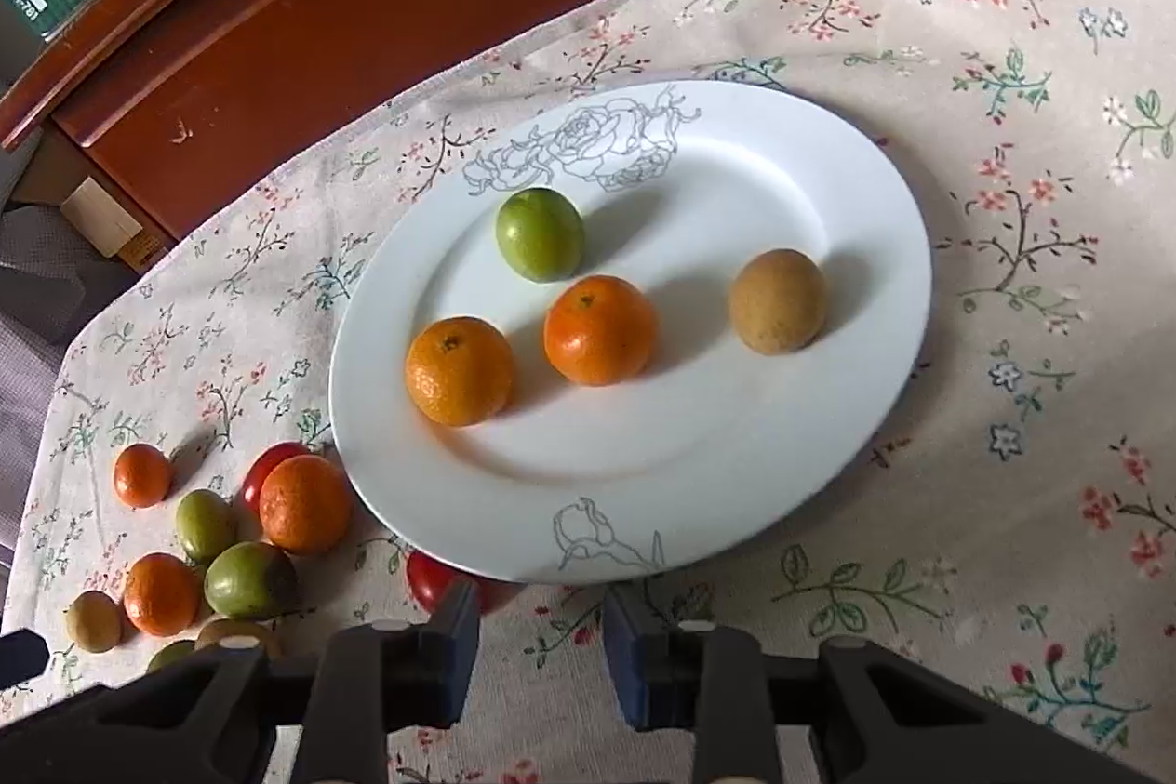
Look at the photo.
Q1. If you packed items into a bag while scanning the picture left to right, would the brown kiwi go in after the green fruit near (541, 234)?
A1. yes

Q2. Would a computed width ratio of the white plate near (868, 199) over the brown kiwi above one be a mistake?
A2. no

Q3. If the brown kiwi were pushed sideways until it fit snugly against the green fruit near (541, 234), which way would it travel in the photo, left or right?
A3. left

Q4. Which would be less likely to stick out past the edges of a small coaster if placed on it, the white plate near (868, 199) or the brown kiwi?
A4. the brown kiwi

